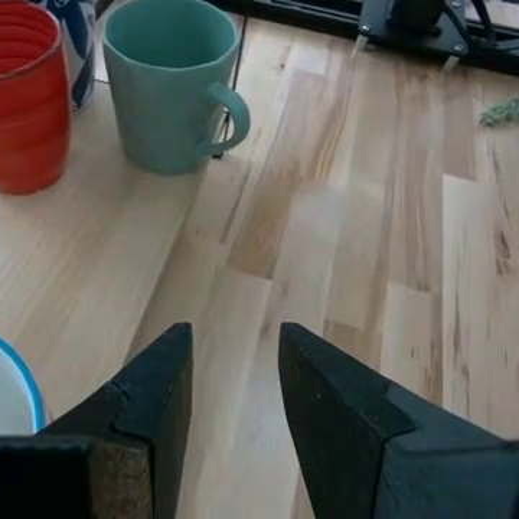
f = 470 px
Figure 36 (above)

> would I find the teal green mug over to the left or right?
Left.
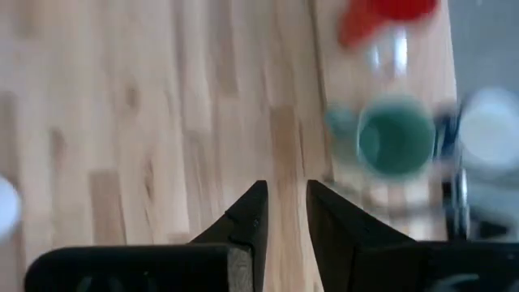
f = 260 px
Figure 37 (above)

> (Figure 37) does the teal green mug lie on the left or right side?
Right.
